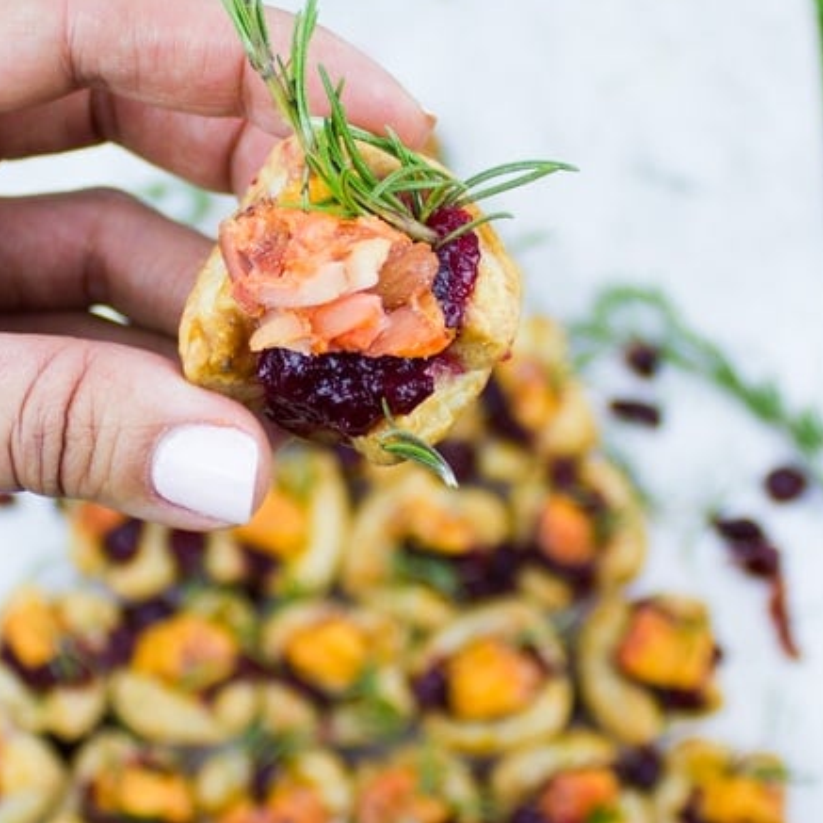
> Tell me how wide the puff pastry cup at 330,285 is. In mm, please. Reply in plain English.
The span of the puff pastry cup at 330,285 from edge to edge is 39 millimetres.
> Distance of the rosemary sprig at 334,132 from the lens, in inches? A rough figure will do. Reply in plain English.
The rosemary sprig at 334,132 sits 11 inches from the camera.
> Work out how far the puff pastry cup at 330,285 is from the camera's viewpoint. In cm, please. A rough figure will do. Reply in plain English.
The camera is separated from the puff pastry cup at 330,285 by 27 centimetres.
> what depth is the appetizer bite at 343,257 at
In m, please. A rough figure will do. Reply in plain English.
Measured from the camera, the appetizer bite at 343,257 is 0.27 metres away.
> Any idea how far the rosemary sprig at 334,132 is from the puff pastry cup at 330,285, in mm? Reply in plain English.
The distance from the rosemary sprig at 334,132 to the puff pastry cup at 330,285 is 18 millimetres.
